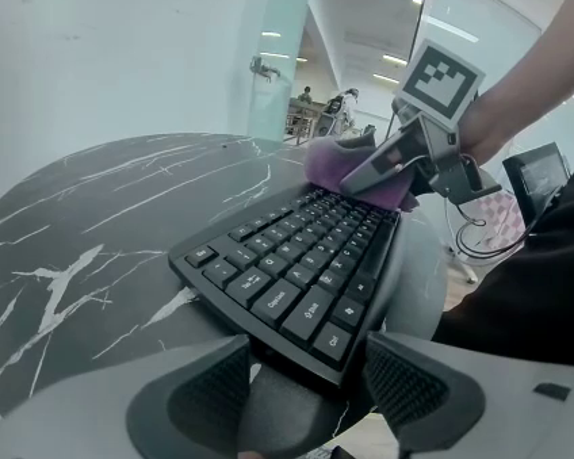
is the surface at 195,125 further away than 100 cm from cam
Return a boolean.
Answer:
false
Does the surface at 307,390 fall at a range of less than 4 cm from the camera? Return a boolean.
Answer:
false
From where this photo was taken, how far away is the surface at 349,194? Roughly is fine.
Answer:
24 cm
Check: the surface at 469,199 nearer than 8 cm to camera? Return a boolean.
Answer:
false
